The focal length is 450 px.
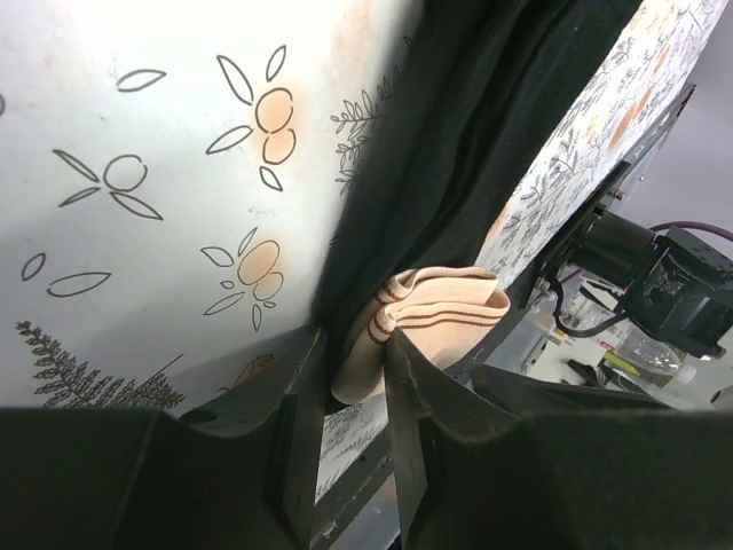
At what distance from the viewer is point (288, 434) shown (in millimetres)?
65

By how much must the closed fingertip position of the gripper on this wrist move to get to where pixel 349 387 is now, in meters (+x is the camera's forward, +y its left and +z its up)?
(0.004, 0.001, -0.019)

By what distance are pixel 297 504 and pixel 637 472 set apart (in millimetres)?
61

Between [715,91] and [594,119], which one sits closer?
[594,119]

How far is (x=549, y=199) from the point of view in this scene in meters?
0.302

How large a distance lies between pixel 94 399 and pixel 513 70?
0.418 feet

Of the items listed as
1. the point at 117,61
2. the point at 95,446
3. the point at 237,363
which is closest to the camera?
the point at 95,446

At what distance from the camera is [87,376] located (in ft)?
0.289

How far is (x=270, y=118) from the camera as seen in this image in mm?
89

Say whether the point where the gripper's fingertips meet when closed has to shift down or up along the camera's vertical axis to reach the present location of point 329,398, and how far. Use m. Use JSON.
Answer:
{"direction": "down", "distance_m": 0.025}

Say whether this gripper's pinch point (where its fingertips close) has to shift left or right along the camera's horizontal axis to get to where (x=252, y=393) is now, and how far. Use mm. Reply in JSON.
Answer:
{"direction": "left", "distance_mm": 19}

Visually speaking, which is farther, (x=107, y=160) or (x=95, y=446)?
(x=107, y=160)

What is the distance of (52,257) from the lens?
0.071m

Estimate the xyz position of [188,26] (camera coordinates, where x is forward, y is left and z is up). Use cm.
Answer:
(6.8, 2.6, 3.9)

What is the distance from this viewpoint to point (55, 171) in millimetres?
65

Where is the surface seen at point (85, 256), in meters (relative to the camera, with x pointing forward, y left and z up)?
(0.075, 0.046, 0.004)

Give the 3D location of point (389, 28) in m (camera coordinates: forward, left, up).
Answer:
(0.102, -0.007, 0.057)

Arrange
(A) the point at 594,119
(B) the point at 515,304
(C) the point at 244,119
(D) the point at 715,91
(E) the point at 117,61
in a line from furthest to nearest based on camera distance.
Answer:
(D) the point at 715,91, (B) the point at 515,304, (A) the point at 594,119, (C) the point at 244,119, (E) the point at 117,61

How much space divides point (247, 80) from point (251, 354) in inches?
2.93

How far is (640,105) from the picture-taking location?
381 mm

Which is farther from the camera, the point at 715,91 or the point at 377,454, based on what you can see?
the point at 715,91

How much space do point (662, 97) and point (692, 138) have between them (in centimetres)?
20.3

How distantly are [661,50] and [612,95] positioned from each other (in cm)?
8.9

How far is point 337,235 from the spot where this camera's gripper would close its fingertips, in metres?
0.037

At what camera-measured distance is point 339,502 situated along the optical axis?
0.297 meters

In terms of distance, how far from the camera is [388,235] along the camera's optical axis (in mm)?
133

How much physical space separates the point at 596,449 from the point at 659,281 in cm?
43.7
